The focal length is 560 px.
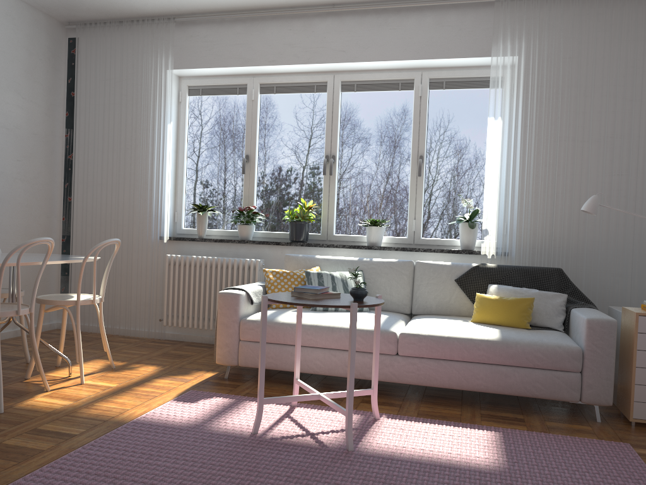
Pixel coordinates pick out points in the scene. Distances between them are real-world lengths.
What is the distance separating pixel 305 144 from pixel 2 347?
9.86 ft

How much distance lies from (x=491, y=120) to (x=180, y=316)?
3.02 meters

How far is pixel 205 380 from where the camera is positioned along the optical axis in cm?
373

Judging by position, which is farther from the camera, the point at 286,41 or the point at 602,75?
the point at 286,41

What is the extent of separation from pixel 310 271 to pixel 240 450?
5.86ft

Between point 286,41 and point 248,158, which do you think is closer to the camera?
point 286,41

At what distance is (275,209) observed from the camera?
5100mm

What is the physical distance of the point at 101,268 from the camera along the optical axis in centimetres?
519

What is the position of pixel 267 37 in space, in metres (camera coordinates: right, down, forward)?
(-0.48, -1.85, 4.83)

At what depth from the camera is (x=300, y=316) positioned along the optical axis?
3.18 metres

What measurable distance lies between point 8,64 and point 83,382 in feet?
9.58

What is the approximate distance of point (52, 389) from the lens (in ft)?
11.0

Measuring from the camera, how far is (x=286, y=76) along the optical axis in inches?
197

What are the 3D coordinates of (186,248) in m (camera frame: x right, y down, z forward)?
(-1.23, -0.03, 5.05)

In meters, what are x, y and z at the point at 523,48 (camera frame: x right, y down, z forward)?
(1.52, -1.54, 4.22)

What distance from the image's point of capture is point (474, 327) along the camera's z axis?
3.52m

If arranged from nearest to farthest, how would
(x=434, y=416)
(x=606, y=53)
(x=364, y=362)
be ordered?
(x=434, y=416)
(x=364, y=362)
(x=606, y=53)

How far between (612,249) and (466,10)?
2147 millimetres

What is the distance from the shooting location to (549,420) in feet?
10.5

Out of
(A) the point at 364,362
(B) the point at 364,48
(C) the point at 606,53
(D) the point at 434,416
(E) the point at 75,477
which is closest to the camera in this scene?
(E) the point at 75,477

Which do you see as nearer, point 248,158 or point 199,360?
point 199,360

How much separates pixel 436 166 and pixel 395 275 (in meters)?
1.12

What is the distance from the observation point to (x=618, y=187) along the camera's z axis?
4.06 metres
